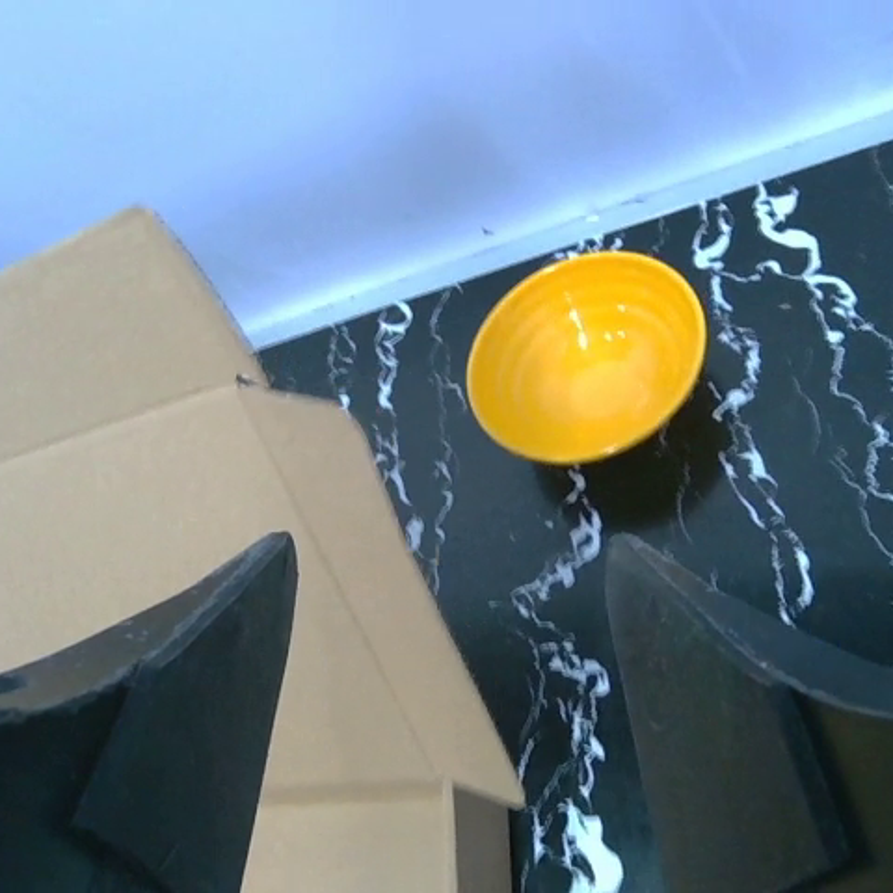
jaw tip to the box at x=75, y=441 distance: 18.0 centimeters.
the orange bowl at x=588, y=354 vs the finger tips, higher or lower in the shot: Higher.
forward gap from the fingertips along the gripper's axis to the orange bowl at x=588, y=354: 22.3 centimeters.
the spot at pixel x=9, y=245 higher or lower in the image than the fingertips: Higher.
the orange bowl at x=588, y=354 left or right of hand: Right.
